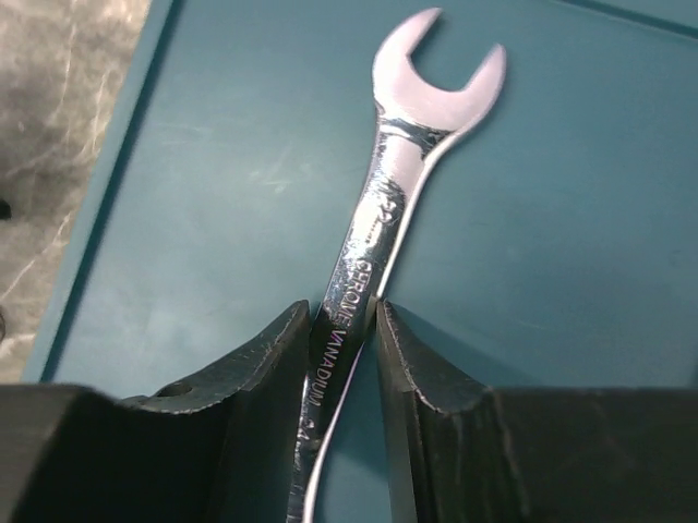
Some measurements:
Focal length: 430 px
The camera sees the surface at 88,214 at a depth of 6.4 inches.
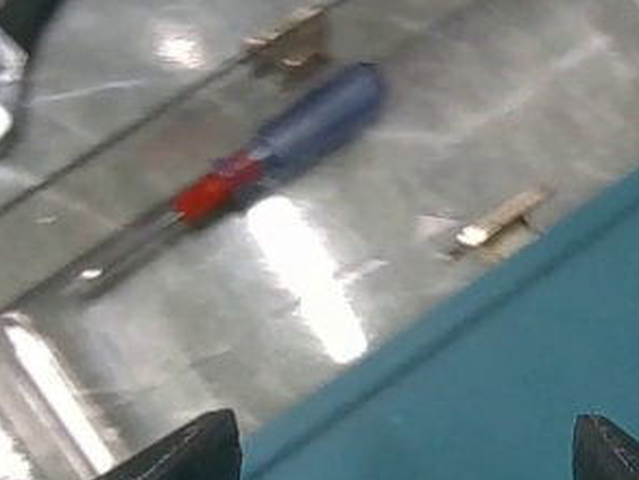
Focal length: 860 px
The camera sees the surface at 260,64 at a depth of 13.9 inches.
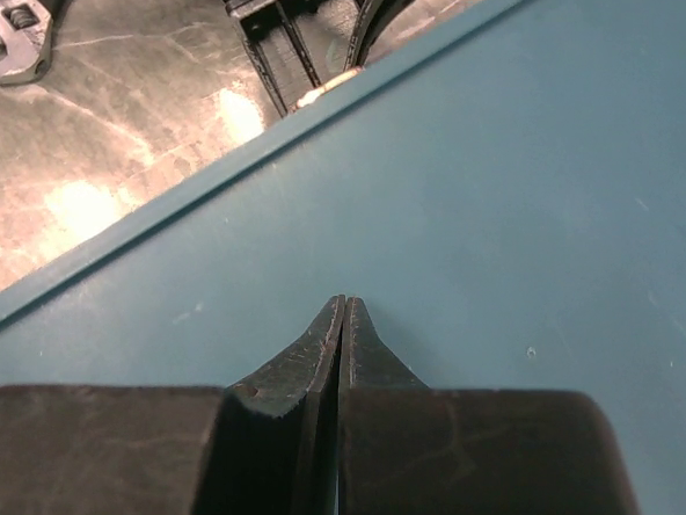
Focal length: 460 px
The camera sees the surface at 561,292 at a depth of 6.2 inches.
